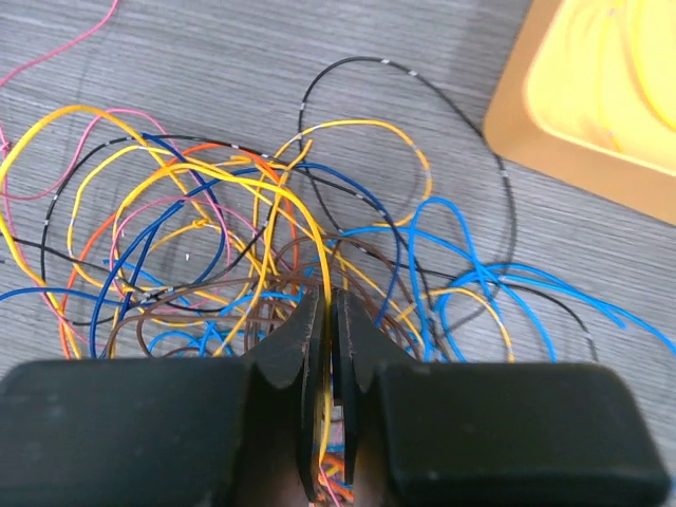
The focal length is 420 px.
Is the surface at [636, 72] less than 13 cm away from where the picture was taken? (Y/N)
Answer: N
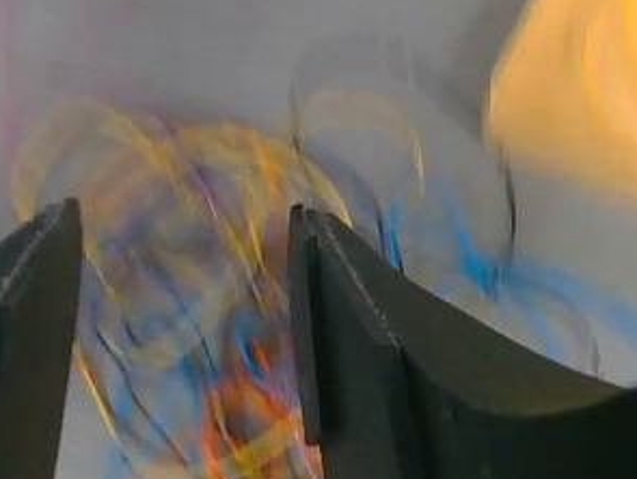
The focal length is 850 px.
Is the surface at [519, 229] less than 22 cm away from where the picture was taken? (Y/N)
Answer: N
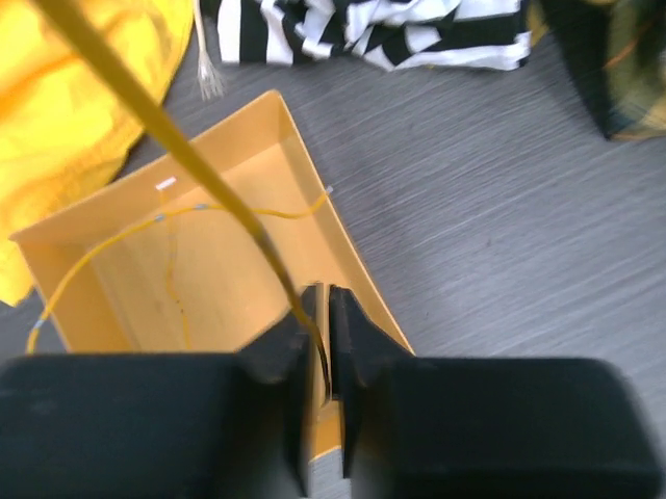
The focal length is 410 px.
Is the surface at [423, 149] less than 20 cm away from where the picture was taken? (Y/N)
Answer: N
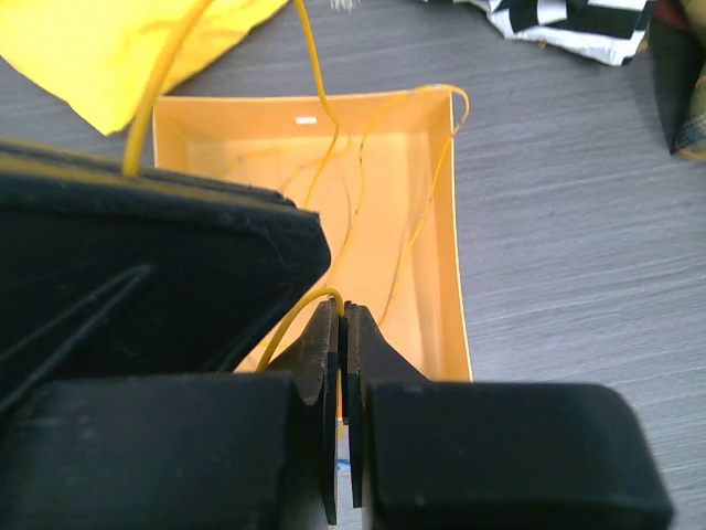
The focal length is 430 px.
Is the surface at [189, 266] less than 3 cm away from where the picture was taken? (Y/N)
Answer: N
